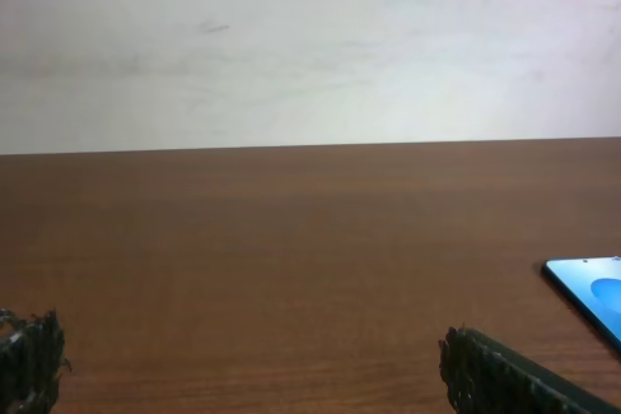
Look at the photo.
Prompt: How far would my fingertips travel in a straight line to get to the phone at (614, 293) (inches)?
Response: 14.8 inches

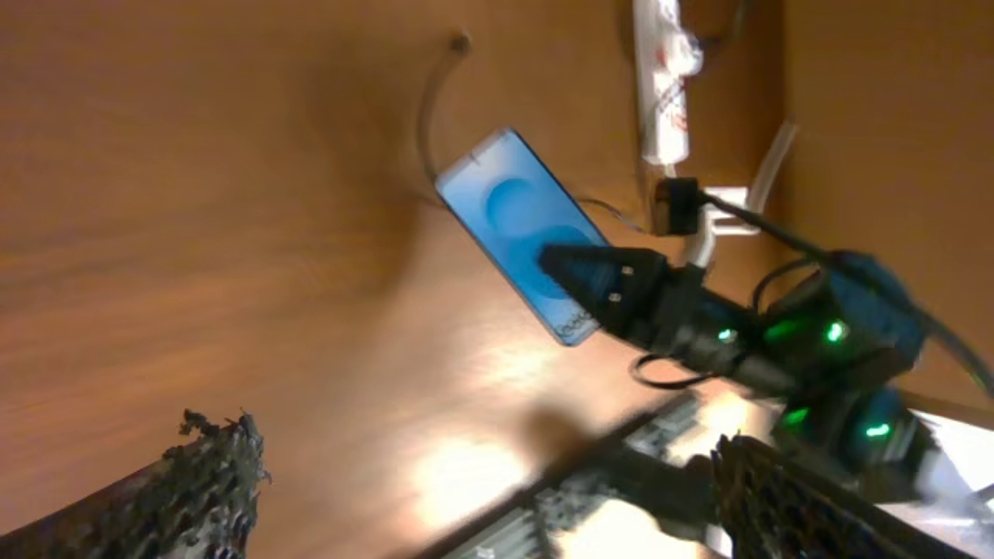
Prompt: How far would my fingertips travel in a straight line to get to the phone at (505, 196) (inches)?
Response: 11.3 inches

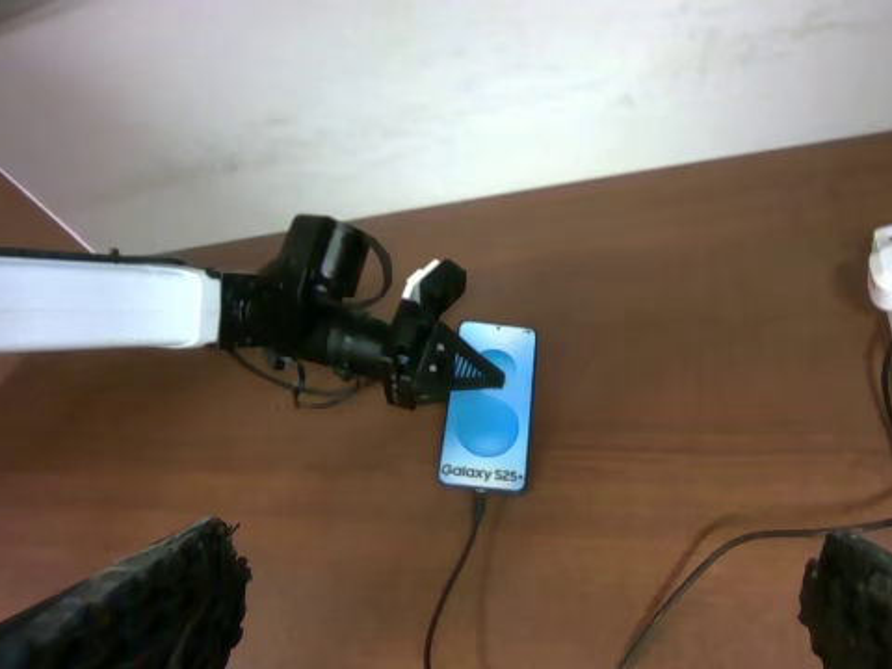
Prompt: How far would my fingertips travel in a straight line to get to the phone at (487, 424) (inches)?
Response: 16.9 inches

